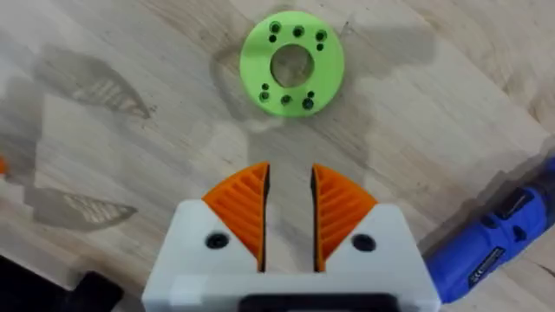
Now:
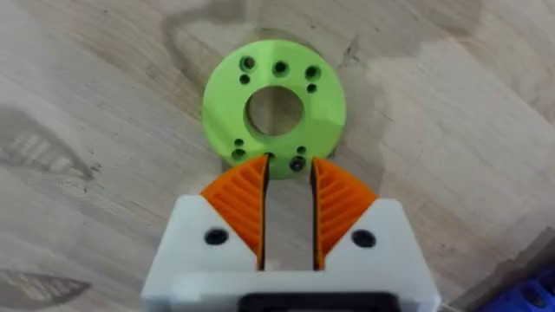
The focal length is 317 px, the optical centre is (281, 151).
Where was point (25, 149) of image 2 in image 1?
[102, 92]
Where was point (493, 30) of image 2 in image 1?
[451, 12]
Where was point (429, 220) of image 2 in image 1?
[407, 161]
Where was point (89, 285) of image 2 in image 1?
[136, 210]
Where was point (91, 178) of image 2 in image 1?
[148, 117]
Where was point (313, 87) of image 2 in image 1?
[321, 46]
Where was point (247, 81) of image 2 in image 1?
[274, 39]
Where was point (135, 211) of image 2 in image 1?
[179, 146]
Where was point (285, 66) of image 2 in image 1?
[302, 29]
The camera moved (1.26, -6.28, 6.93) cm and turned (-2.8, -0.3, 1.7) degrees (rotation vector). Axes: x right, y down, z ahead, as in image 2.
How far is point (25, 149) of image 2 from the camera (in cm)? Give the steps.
Match in image 1: (102, 92)
Lens distortion: small
Without the rotation = (102, 92) rotated by (2.8, 0.3, -1.7) degrees = (101, 81)
Shift in x = 101 - 25 = 76 px
Pixels from centre = 101 - 281 = -180 px
Depth = (focal length * move right - pixels from centre * move ahead) / shift = (317 * 1.26 - (-180) * 6.93) / 76 = (399.42 - (-1247.4)) / 76 = 1646.82 / 76 = 21.7 cm
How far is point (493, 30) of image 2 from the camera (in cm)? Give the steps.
Match in image 1: (451, 12)
Lens distortion: small
Without the rotation = (451, 12) rotated by (2.8, 0.3, -1.7) degrees = (453, -13)
Shift in y = -13 - 30 = -43 px
Pixels from centre = -13 - 151 = -164 px
Depth = (focal length * move down - pixels from centre * move ahead) / shift = (317 * (-6.28) - (-164) * 6.93) / (-43) = (-1990.76 - (-1136.52)) / (-43) = -854.24 / (-43) = 19.9 cm
